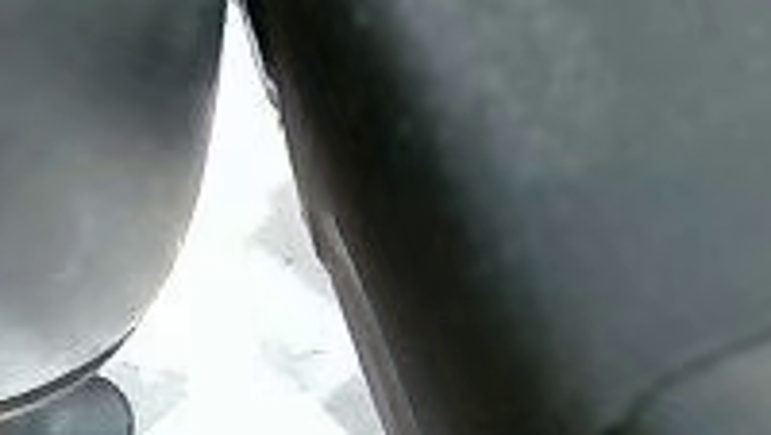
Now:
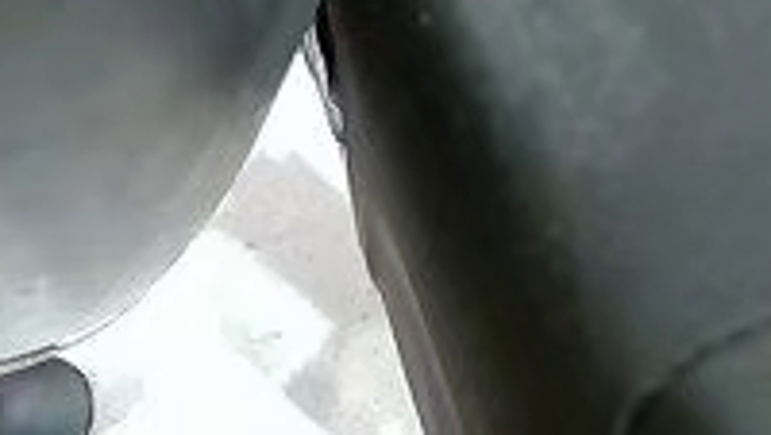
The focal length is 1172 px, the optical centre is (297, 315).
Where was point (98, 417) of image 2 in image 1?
out of view
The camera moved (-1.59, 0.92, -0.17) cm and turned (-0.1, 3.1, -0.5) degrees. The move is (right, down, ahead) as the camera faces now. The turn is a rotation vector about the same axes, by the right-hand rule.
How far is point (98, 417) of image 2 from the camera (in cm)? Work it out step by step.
In image 1: out of view, so can't triangulate
Estimated depth ≈ 69.9 cm
